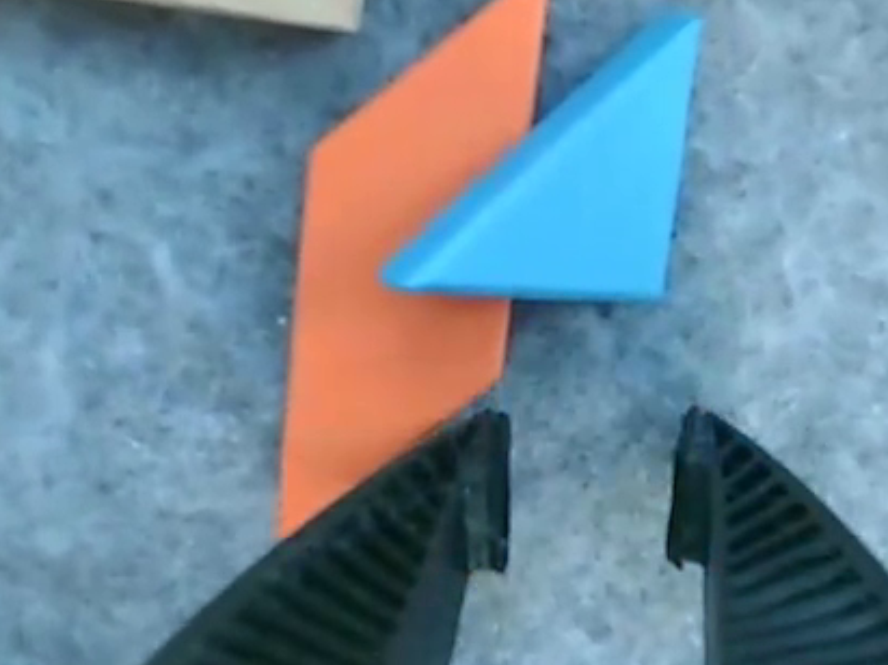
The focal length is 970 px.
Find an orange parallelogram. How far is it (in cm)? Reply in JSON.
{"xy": [366, 337], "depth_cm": 11.5}
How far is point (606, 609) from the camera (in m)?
0.129
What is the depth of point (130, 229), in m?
0.119
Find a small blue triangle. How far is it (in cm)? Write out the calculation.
Location: (573, 186)
Edge pixels: (527, 134), (667, 284)
Size in pixels = sqrt((667 - 527)^2 + (284 - 134)^2) = 205 px
True size: about 2.4 cm
Distance from the camera = focal length * true size / size in pixels = 970 * 2.4 / 205 = 11.4 cm
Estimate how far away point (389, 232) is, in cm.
11.3
